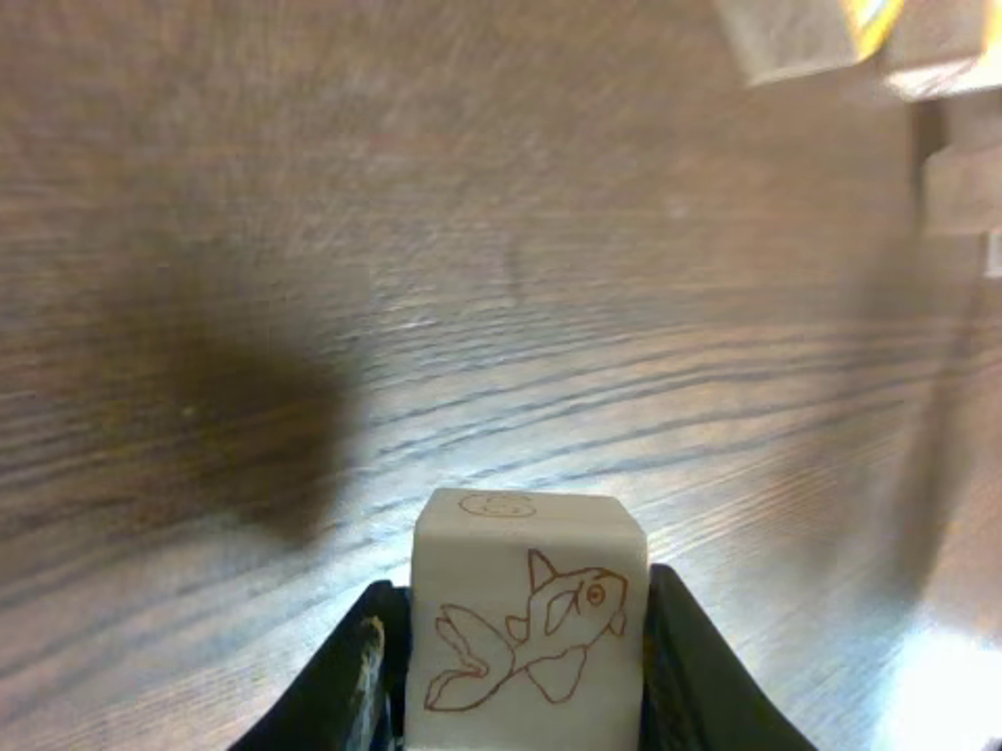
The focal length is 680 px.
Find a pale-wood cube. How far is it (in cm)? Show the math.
Position in the image: (529, 560)
Edges: (411, 617), (641, 627)
Size in the image = √((641 - 411)² + (627 - 617)²) = 230 px
True size ≈ 2.8 cm
Depth = focal length · true size / size in the image = 680 · 2.8 / 230 = 8.3 cm
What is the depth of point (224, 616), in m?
0.109
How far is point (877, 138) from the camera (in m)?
0.240
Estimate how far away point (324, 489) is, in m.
0.118
